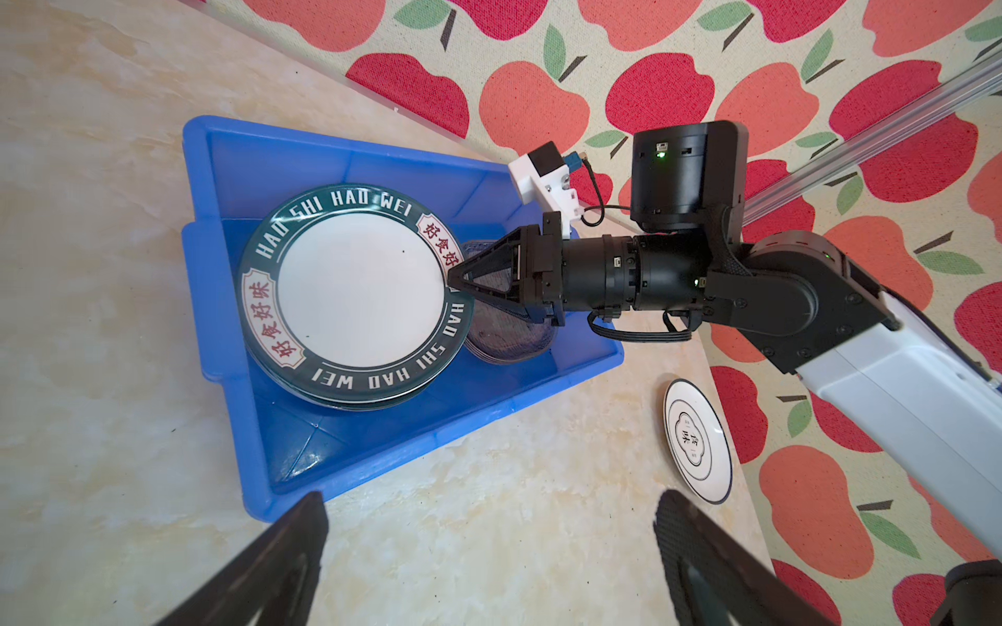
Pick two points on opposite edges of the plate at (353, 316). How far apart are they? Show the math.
Actual span ≈ 17.8 cm
Edges: (328, 186), (378, 407)
Span in the image = sqrt((378 - 328)^2 + (407 - 186)^2) = 227 px
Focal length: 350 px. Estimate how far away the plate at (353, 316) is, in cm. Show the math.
Distance = focal length * actual span / span in the image = 350 * 17.8 / 227 = 27.4 cm
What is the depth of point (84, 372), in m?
0.23
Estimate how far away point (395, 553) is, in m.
0.28
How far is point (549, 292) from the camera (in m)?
0.25
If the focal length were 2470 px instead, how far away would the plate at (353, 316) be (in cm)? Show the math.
Distance = focal length * actual span / span in the image = 2470 * 17.8 / 227 = 193.7 cm
